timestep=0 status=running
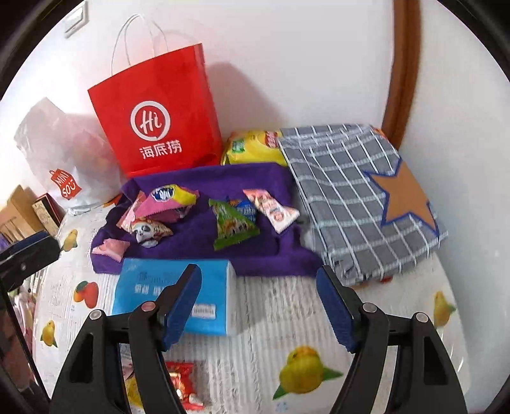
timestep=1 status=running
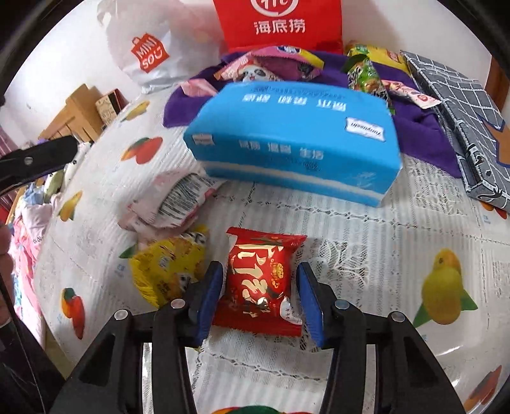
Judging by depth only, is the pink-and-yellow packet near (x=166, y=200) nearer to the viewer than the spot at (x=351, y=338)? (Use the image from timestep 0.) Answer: No
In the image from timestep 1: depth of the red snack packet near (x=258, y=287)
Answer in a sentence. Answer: Relative to the camera, the red snack packet near (x=258, y=287) sits at a depth of 96 millimetres.
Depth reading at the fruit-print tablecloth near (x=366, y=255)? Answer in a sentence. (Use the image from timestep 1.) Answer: The fruit-print tablecloth near (x=366, y=255) has a depth from the camera of 123 millimetres.
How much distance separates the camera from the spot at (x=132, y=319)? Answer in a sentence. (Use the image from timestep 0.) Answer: The camera sees the spot at (x=132, y=319) at a depth of 60 millimetres.
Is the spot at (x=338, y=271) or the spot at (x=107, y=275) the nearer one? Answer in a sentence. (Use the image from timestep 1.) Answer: Depth-wise, of the spot at (x=338, y=271) and the spot at (x=107, y=275), the nearer is the spot at (x=338, y=271).
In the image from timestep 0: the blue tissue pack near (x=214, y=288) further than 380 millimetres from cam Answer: No
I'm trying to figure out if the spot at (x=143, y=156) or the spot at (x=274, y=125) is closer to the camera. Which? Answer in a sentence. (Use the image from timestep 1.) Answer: Of the spot at (x=143, y=156) and the spot at (x=274, y=125), nearest the camera position is the spot at (x=274, y=125).
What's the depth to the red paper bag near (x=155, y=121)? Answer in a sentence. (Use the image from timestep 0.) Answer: The red paper bag near (x=155, y=121) has a depth from the camera of 288 millimetres.
